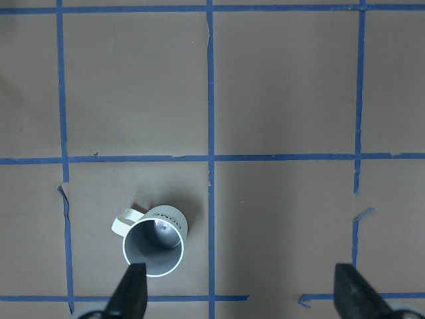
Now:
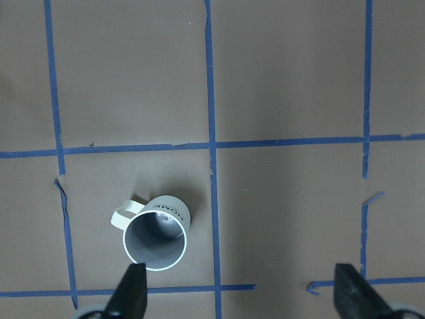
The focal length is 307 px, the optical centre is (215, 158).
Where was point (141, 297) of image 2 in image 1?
on the gripper
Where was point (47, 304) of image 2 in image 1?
[45, 310]
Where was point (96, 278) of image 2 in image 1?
[94, 287]
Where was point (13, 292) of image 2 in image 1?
[15, 295]
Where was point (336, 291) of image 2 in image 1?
on the gripper
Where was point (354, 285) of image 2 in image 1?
on the gripper
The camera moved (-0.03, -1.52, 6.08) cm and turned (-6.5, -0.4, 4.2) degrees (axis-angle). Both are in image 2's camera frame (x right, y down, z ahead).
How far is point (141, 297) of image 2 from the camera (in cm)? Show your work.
Match in image 1: it moves with the camera, so can't triangulate
Depth ≈ 13.4 cm
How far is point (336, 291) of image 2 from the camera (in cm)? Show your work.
Match in image 1: it moves with the camera, so can't triangulate
Depth ≈ 14.4 cm
